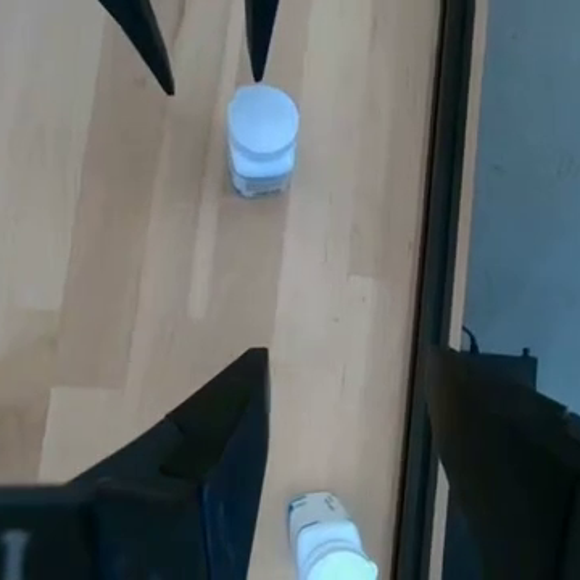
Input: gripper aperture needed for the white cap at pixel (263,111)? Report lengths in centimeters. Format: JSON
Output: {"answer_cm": 3.9}
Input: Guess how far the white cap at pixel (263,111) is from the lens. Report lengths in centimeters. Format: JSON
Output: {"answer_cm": 28.9}
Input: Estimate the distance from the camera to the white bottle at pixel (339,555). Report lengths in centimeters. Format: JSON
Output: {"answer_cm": 28.2}
